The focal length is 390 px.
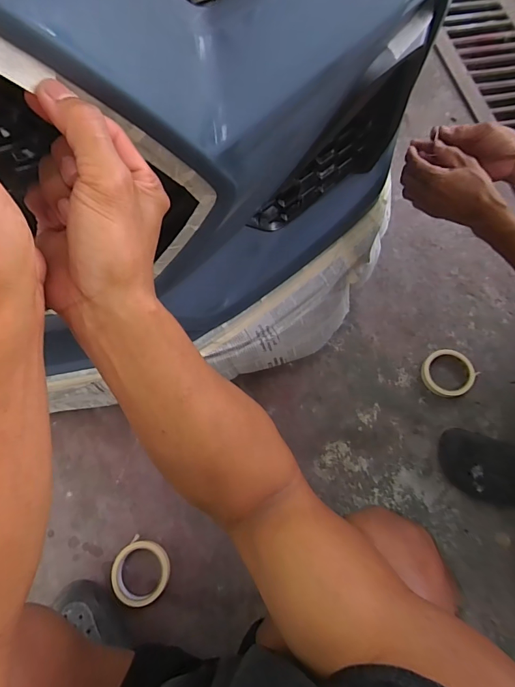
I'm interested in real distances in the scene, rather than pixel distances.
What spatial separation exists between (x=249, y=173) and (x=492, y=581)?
0.781 meters

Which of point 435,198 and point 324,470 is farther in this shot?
point 324,470

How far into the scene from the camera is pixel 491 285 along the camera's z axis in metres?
0.874

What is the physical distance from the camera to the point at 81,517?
0.714m

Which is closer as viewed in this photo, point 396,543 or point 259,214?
point 396,543

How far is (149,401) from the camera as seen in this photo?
0.262 m

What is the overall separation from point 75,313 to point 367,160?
0.571m

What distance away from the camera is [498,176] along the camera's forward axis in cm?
60.1

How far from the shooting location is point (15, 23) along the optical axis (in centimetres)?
18.0

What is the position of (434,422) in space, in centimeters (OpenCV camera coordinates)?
(35.2, 15.6, 76.8)

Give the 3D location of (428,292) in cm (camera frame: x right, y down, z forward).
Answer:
(38.3, -11.4, 86.3)

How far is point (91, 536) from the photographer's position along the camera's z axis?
0.704 meters

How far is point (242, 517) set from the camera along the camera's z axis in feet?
1.031

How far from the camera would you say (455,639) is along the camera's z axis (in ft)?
0.766

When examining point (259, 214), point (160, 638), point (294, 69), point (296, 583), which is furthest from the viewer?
point (160, 638)

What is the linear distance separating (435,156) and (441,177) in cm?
8.0

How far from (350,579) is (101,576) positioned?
0.592 meters

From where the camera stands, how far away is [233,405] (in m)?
0.302

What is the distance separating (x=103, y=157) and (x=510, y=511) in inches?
31.79

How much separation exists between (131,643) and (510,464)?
71.1cm

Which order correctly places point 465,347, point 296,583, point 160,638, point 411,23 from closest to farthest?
point 296,583
point 411,23
point 160,638
point 465,347

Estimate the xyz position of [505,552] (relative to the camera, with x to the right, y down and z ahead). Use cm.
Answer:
(44.6, 37.6, 69.5)

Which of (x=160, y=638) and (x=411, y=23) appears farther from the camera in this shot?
(x=160, y=638)
